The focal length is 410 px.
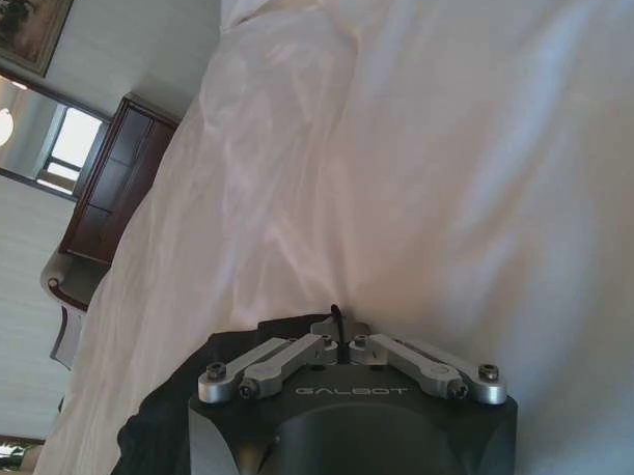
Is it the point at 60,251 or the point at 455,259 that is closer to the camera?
the point at 455,259

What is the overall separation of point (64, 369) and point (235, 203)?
403.3 cm

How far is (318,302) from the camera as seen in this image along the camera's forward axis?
229 millimetres

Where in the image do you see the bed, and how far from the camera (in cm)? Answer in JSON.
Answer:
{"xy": [436, 160], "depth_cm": 17.0}

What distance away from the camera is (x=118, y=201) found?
2805mm

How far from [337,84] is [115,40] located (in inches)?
124.66

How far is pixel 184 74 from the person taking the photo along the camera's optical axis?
3068 millimetres

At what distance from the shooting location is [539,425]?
0.111 meters

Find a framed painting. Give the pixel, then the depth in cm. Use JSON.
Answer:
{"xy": [27, 20], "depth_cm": 264.4}

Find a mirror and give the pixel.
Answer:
[38, 129]

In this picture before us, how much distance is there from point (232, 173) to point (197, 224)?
0.090 metres

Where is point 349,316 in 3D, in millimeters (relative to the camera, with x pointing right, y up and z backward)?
(16, -38, -197)

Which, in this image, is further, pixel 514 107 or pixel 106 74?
pixel 106 74

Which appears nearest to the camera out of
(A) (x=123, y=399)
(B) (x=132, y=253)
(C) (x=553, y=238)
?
(C) (x=553, y=238)

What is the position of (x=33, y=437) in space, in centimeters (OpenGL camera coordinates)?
(-263.6, -186.1, -376.1)

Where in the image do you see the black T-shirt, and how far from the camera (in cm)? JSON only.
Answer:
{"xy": [163, 426], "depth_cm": 35.0}

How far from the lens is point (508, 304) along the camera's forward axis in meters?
0.126

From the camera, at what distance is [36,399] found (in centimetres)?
364.2

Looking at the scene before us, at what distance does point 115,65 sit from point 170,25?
0.492 m

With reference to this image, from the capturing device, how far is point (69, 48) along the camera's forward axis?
2774 millimetres

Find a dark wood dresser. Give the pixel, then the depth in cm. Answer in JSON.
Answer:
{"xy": [121, 182], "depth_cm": 276.2}

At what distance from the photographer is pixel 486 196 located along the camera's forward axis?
0.473ft
